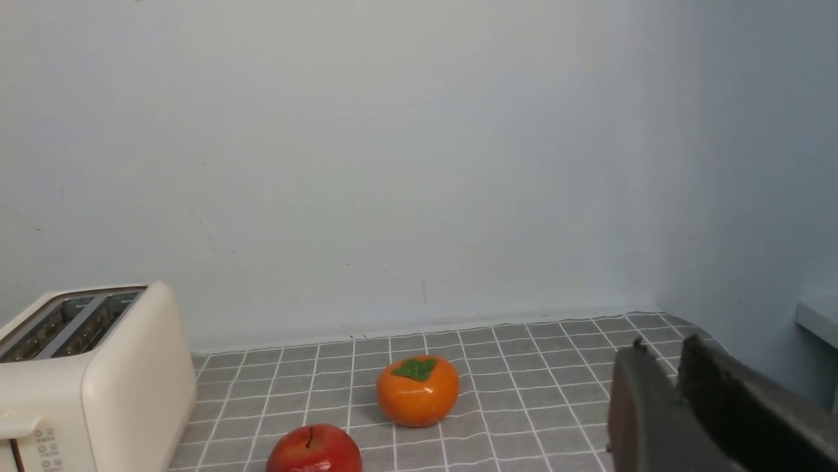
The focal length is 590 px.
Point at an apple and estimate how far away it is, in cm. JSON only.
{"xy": [314, 450], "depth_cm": 49.2}
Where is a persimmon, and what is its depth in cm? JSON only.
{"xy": [418, 390], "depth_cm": 59.2}
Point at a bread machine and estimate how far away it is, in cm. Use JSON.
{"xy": [92, 373], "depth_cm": 43.5}
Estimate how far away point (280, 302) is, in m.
0.801
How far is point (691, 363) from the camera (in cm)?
10.1
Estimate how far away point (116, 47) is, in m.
0.674
